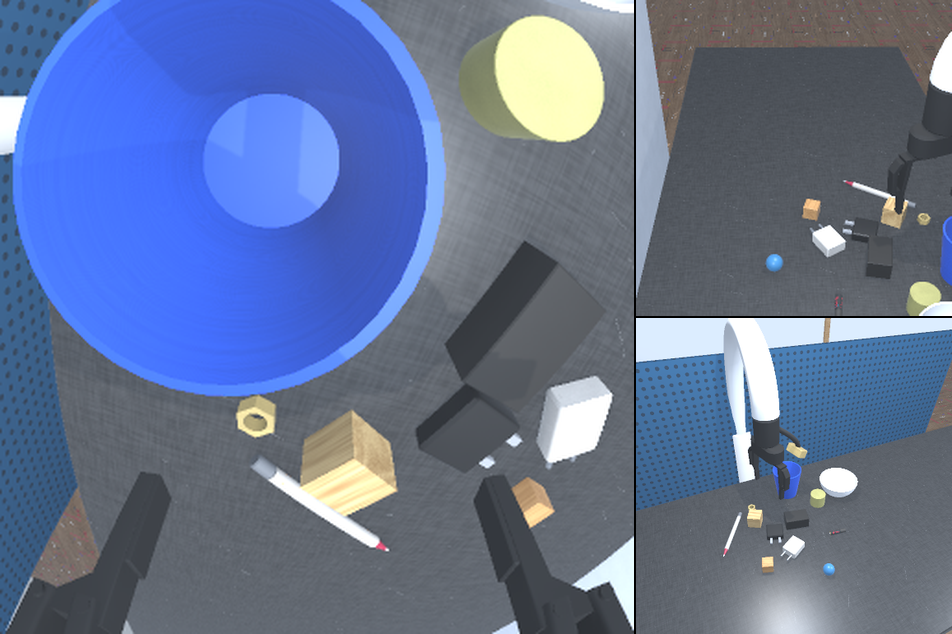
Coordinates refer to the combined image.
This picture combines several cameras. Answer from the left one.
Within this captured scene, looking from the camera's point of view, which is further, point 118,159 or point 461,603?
point 461,603

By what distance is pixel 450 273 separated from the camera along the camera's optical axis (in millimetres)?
160

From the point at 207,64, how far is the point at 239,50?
0.01 m

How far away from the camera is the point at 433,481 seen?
22.4cm

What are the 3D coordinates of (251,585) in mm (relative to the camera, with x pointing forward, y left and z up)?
(314, 68, -274)

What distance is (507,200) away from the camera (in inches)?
5.63

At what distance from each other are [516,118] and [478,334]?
0.09m

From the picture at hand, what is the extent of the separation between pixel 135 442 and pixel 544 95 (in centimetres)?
27.9

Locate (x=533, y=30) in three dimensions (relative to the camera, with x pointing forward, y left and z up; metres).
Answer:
(0.081, -0.068, 0.092)

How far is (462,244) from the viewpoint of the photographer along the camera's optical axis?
15.4 centimetres

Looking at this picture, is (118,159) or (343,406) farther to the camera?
(343,406)

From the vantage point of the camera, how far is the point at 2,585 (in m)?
0.42

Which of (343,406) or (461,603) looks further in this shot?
(461,603)

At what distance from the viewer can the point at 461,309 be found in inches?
6.59

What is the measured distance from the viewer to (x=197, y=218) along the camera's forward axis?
0.424 feet

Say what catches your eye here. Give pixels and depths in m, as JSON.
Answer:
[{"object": "nut", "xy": [256, 422], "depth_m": 0.199}, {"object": "box", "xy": [522, 329], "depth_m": 0.135}, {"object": "plug", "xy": [467, 430], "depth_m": 0.179}, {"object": "cube", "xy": [347, 465], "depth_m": 0.167}, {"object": "pen", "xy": [293, 489], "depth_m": 0.217}, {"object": "cylinder", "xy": [533, 81], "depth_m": 0.090}]

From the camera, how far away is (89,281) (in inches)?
3.11

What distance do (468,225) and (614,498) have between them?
0.32m
